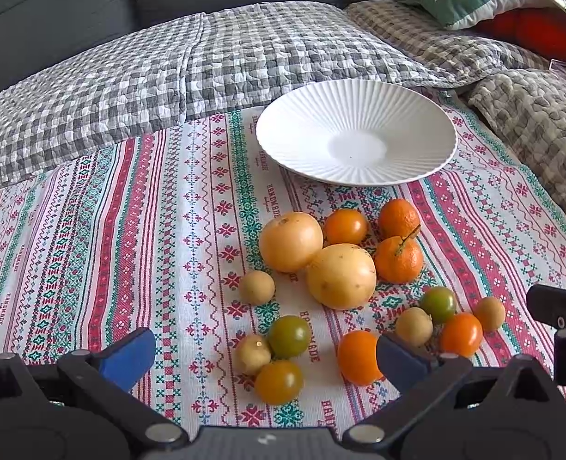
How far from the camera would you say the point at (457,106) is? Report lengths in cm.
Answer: about 42.7 cm
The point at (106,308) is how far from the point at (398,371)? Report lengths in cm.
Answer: about 25.2 cm
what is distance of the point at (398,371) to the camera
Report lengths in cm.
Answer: about 11.1 cm
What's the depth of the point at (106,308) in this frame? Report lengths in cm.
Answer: about 26.8 cm
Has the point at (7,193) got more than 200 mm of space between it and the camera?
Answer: yes
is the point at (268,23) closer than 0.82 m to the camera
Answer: yes
